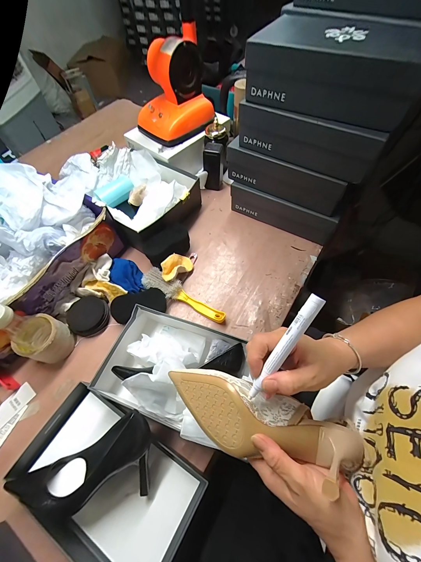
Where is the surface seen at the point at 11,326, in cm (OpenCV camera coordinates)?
(-35.9, 8.2, 42.5)

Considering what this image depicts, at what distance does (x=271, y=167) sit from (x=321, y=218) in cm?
17.4

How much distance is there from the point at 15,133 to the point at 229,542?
2.584 metres

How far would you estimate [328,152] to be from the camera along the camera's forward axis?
0.474m

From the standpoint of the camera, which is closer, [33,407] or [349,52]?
[349,52]

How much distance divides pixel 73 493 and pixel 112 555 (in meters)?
0.127

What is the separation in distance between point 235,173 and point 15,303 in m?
0.589

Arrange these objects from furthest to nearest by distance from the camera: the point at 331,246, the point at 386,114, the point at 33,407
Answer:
the point at 331,246 → the point at 33,407 → the point at 386,114

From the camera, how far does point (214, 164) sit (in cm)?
69.3

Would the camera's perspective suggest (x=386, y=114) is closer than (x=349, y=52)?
No

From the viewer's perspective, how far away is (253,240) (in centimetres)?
67.8

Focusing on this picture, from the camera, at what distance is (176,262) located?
59.2 cm

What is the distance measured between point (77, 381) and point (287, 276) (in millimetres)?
541

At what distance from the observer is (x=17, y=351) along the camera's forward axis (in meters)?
0.463

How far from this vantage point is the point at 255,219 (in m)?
0.705

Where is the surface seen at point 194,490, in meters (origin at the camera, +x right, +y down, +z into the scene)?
(-0.027, 0.360, 0.403)

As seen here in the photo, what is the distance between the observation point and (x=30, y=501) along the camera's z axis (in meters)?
0.368

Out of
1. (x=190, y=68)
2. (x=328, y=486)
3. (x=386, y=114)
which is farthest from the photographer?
(x=190, y=68)

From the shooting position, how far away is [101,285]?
578 mm

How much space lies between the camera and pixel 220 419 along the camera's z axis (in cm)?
27.3

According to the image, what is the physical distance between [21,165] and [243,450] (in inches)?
26.69

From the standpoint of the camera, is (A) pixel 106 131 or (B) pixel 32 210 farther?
(A) pixel 106 131

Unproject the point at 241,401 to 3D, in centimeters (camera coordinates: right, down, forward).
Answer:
(3.6, 13.7, 26.7)
